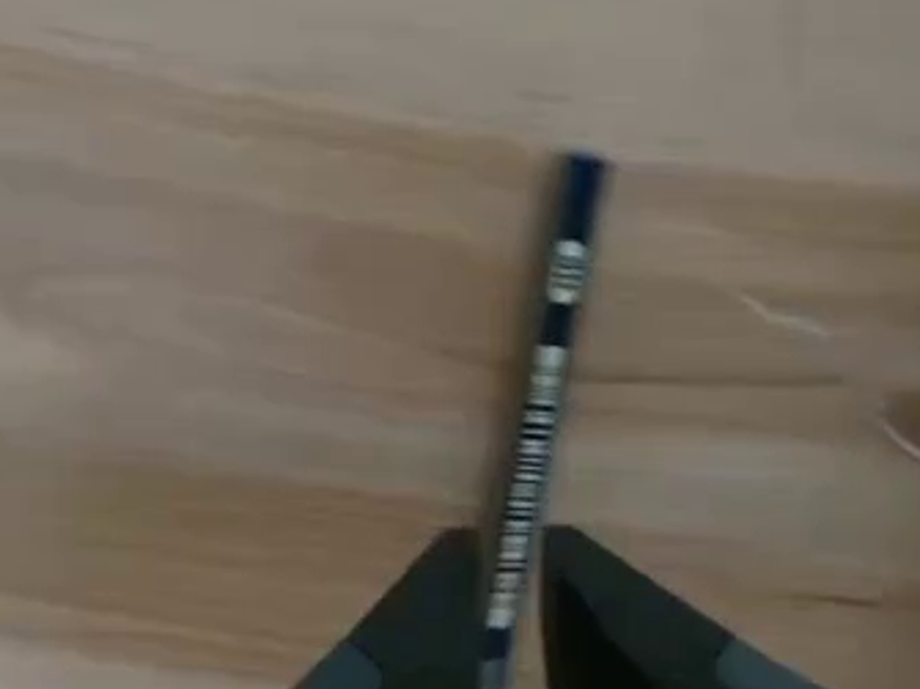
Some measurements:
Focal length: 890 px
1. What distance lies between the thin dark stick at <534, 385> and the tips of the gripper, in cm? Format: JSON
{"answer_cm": 2.9}
